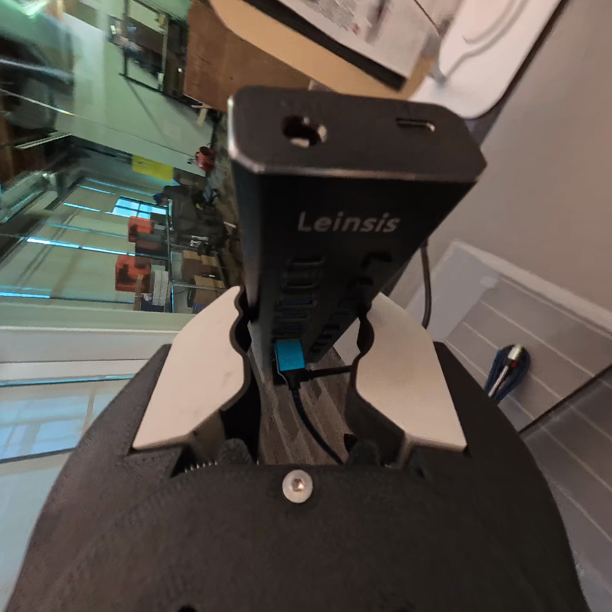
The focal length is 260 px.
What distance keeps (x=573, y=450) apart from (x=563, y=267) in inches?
7.09

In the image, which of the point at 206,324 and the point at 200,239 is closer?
the point at 206,324

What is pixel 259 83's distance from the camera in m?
2.09

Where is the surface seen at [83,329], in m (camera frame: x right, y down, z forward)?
(-2.147, 0.224, 2.476)

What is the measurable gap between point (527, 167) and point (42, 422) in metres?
3.32

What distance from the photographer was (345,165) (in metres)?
0.05

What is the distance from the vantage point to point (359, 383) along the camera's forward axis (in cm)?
7.5

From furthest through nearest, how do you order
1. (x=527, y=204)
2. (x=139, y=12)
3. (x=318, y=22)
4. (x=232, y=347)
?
(x=139, y=12) > (x=527, y=204) > (x=318, y=22) > (x=232, y=347)

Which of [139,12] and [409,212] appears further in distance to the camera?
[139,12]

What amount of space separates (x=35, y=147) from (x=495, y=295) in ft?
22.36

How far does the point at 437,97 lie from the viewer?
0.40 metres

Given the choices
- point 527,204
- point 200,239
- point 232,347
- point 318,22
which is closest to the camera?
point 232,347

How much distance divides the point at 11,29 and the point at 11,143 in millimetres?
1388

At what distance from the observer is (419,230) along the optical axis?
68mm

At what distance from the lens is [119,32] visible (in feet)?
14.38

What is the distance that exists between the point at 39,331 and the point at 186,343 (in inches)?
129.37

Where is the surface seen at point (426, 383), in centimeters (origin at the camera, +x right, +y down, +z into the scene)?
(3.5, 2.2, 7.5)

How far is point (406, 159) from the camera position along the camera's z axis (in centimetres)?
5.3

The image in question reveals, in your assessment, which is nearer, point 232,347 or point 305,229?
point 305,229

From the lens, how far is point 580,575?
23.6 cm

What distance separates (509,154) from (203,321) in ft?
1.32

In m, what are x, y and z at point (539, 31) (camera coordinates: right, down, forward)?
(0.263, -0.310, 0.292)

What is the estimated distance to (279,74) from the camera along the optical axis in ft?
6.89
